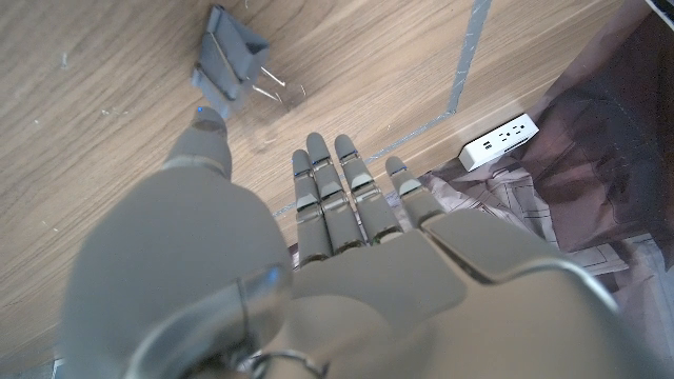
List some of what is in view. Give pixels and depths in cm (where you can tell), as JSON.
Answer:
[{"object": "white power strip", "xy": [503, 140], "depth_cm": 51.8}, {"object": "grey paper clamp", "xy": [230, 63]}]

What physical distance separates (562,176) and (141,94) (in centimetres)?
76.2

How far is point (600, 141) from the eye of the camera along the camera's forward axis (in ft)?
1.674

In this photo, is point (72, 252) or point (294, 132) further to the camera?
point (72, 252)

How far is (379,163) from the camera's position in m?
0.425

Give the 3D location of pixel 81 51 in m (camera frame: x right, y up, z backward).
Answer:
(-0.130, 0.069, -0.122)

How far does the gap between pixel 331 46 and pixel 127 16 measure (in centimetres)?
12.1

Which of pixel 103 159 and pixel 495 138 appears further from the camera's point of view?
pixel 495 138

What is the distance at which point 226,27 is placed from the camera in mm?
131

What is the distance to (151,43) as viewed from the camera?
0.429ft

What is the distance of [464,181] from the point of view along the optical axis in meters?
0.592

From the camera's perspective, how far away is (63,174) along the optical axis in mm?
180

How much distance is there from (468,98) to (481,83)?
0.083 ft

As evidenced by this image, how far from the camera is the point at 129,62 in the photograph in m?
0.135

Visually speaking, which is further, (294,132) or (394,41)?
(294,132)

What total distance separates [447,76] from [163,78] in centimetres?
28.0

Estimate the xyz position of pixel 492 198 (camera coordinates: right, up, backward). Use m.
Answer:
(0.380, -0.006, -0.554)

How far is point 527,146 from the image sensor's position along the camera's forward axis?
57.9cm
